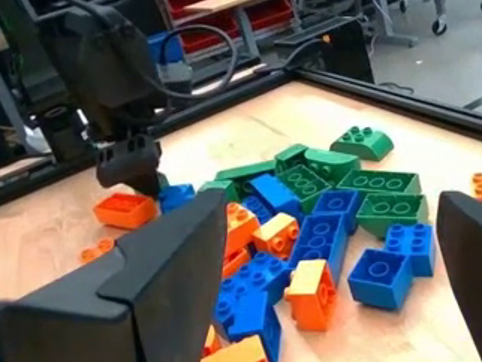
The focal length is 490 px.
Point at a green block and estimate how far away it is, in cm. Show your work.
Pixel: (365, 142)
Edges: (341, 136), (391, 150)
Size in the image = √((391 - 341)² + (150 - 136)²) = 52 px
True size ≈ 5.5 cm
Depth = focal length × true size / size in the image = 490 × 5.5 / 52 = 51.8 cm
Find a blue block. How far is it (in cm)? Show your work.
Pixel: (382, 275)
Edges: (352, 271), (409, 285)
Size in the image = √((409 - 352)² + (285 - 271)²) = 59 px
True size ≈ 3.7 cm
Depth = focal length × true size / size in the image = 490 × 3.7 / 59 = 30.7 cm
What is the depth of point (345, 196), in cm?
40.5
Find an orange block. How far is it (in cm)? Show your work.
Pixel: (276, 237)
Edges: (269, 251), (283, 214)
Size in the image = √((283 - 269)² + (251 - 214)²) = 40 px
True size ≈ 3.1 cm
Depth = focal length × true size / size in the image = 490 × 3.1 / 40 = 38.0 cm
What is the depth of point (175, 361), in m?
0.07
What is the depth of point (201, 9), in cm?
340.3
